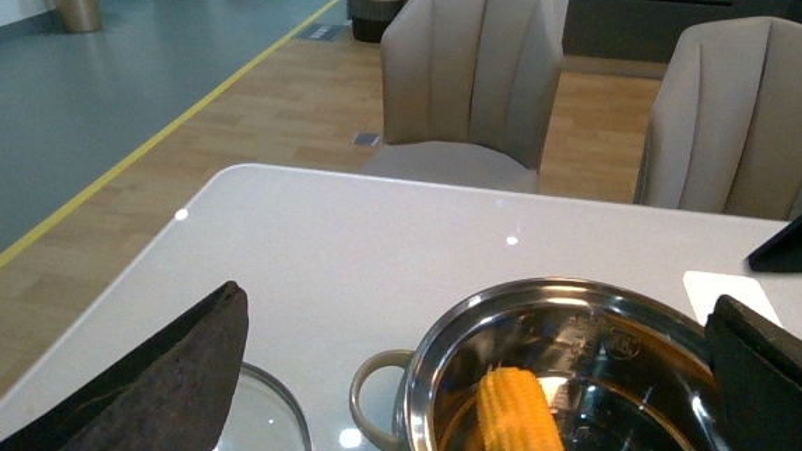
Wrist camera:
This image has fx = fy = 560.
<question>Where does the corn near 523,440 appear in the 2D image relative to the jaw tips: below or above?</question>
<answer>In the 2D image, the corn near 523,440 is below the jaw tips.</answer>
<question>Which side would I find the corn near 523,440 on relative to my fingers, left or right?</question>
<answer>Right, I think.</answer>
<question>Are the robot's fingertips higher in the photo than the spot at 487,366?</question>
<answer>Yes.</answer>
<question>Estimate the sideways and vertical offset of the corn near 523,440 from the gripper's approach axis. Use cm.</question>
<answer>It's 5.2 cm to the right and 23.3 cm down in the gripper's frame.</answer>
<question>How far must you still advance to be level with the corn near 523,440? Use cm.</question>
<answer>13.9 cm ahead.</answer>
